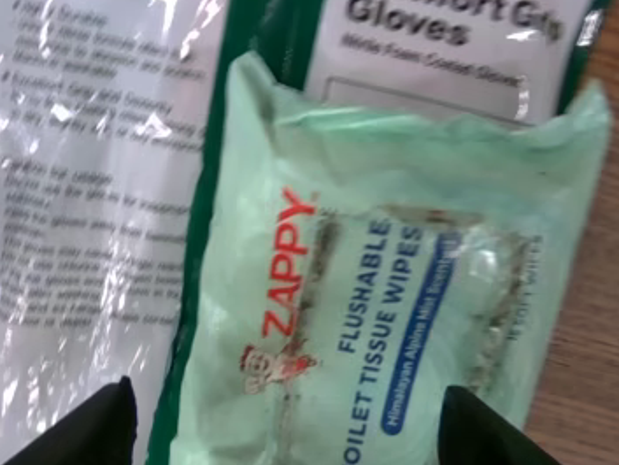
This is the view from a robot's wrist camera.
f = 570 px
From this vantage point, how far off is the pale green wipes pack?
0.107 m
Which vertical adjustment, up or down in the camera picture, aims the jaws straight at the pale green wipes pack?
up
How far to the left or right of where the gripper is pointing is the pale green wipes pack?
right: 0.021 m
